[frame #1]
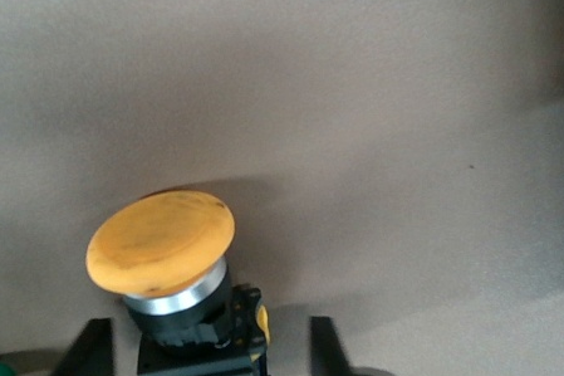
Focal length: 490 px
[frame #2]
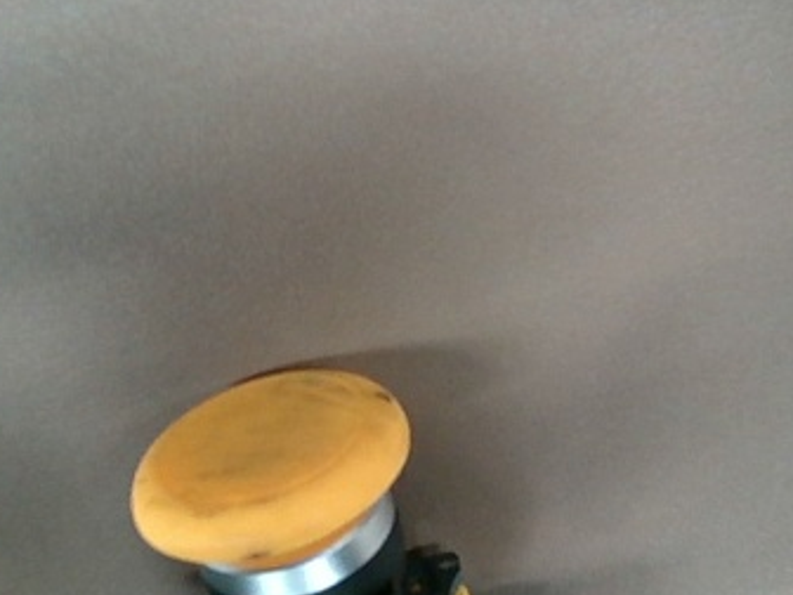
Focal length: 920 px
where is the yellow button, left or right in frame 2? left
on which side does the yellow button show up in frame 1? left
